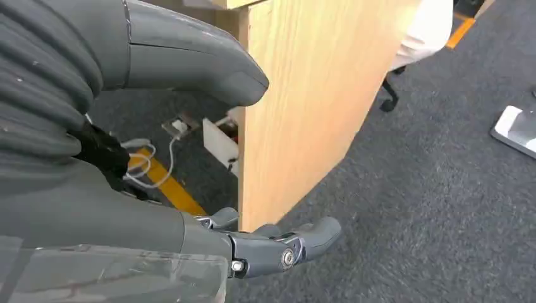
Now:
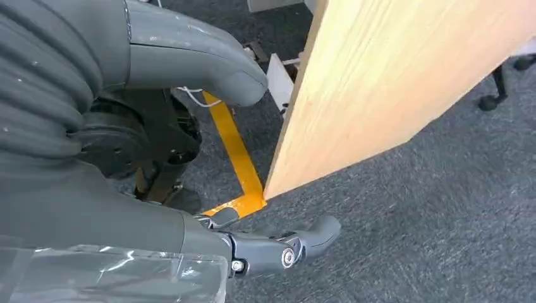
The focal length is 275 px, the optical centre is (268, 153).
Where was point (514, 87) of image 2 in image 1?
[402, 88]
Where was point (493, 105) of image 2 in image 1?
[393, 107]
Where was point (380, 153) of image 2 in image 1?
[327, 174]
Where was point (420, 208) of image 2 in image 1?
[378, 209]
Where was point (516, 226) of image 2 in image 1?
[452, 195]
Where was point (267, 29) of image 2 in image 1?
[190, 99]
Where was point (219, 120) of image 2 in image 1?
[172, 196]
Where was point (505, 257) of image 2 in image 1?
[456, 223]
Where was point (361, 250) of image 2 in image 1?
[345, 267]
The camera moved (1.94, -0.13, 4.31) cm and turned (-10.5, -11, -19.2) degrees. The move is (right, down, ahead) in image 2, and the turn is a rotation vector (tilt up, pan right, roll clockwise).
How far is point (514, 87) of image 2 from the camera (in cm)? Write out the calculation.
In image 1: (402, 88)
Lens distortion: small
With the camera's turn undone = (402, 88) rotated by (10.5, 11, 19.2) degrees = (511, 88)
Disparity in x = 511 - 514 = -3 px, too small to triangulate
Depth ~ 118.5 cm
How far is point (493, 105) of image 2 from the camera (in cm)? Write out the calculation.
In image 1: (393, 107)
Lens distortion: small
With the camera's turn undone = (393, 107) rotated by (10.5, 11, 19.2) degrees = (488, 106)
Disparity in x = 488 - 493 = -5 px, too small to triangulate
Depth ~ 105.8 cm
